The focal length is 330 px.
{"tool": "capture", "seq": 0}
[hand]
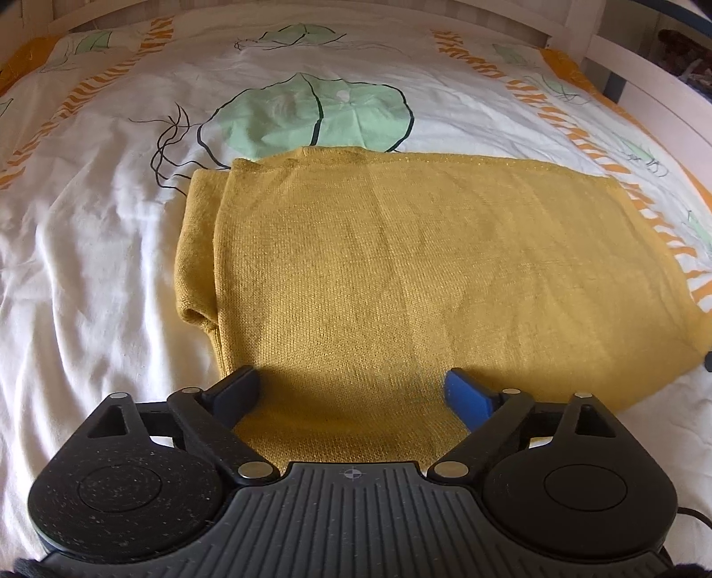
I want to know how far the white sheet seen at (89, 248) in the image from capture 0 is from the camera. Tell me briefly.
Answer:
17cm.
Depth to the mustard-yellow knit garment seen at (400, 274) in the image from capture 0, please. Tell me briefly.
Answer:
About 17cm from the camera.
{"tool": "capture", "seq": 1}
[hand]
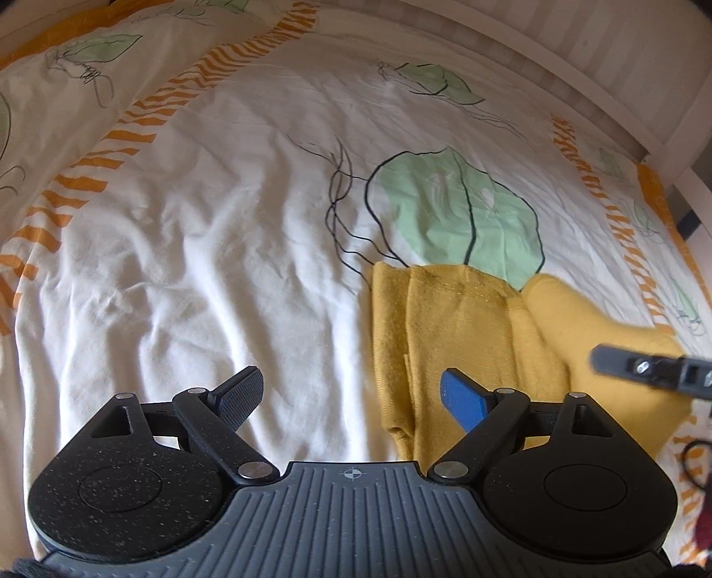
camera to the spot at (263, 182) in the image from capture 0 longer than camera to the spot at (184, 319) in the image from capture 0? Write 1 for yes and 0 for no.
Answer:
1
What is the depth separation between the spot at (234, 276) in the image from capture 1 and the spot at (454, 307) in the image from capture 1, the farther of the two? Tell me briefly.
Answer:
Looks like 4cm.
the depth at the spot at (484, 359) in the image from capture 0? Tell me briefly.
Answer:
It's roughly 15cm from the lens.
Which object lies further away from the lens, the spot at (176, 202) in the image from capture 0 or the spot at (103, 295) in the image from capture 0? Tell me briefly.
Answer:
The spot at (176, 202) in the image from capture 0 lies farther out.
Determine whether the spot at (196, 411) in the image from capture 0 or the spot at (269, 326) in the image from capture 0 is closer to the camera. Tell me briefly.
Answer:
Closer: the spot at (196, 411) in the image from capture 0
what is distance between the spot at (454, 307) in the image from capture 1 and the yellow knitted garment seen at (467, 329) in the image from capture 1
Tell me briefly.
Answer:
Roughly 2cm in a straight line.
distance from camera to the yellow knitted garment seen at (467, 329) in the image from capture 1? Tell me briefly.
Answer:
Estimated at 25cm.
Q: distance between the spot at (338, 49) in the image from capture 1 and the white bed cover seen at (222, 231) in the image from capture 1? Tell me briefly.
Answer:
Looks like 66cm.
